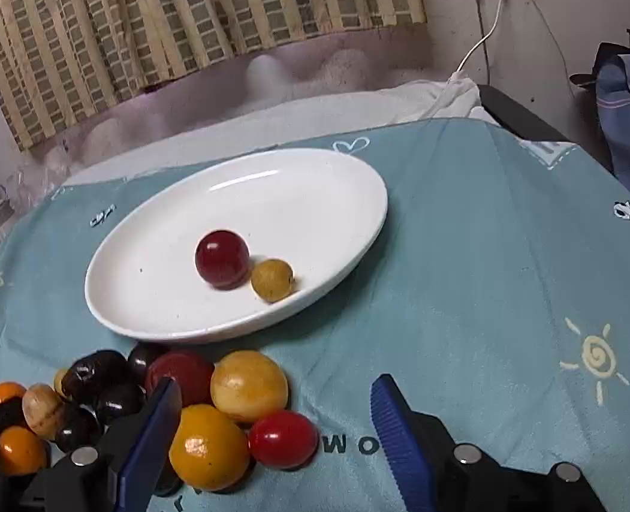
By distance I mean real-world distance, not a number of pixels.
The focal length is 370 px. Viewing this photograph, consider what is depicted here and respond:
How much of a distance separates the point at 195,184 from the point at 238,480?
1.034ft

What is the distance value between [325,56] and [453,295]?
994 mm

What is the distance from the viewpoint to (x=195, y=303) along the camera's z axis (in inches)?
10.08

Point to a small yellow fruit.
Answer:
(273, 279)

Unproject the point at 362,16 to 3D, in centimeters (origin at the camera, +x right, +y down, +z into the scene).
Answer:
(13.3, -59.7, 77.3)

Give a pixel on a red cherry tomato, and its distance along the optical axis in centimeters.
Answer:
[283, 438], 14.5 centimeters

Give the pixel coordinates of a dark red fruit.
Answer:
(222,258)

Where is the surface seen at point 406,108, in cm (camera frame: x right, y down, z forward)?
(13.0, -20.7, 47.8)

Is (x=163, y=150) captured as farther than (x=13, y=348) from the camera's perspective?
Yes

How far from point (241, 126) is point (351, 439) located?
0.562 metres

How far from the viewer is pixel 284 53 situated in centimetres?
97.8

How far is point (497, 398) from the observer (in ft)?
0.475

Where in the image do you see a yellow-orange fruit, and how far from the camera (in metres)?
(210, 455), 0.138 metres

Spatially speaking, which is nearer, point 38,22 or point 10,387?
point 10,387

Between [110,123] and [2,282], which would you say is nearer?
[2,282]

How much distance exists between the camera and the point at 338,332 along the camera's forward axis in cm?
21.1

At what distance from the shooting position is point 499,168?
0.278 metres

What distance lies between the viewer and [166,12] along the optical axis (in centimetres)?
75.2

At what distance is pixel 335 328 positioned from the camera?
21.4 cm

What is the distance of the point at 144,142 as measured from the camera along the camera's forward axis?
115.3 centimetres

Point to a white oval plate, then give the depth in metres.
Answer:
[343,197], 0.317 metres

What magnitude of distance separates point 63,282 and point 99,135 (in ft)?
3.421
